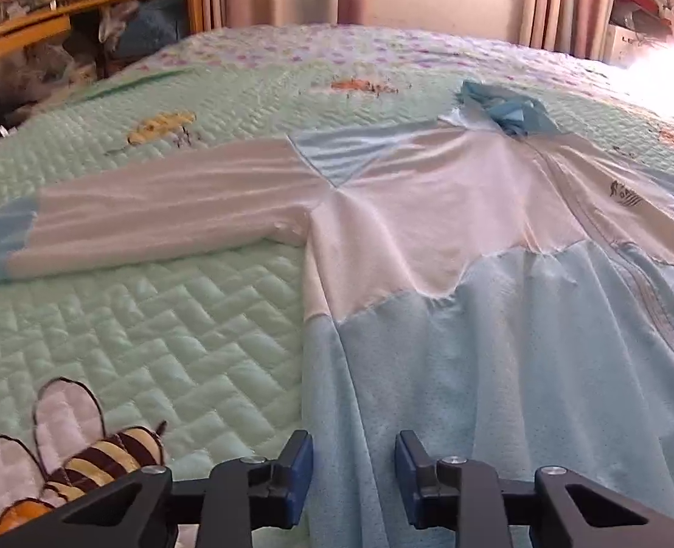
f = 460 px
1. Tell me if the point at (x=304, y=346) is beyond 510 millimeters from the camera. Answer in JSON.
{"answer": false}
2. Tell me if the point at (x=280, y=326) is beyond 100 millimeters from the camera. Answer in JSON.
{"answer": true}
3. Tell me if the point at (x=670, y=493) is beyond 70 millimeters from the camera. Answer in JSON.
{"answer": true}
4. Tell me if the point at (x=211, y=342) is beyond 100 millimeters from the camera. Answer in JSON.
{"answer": true}
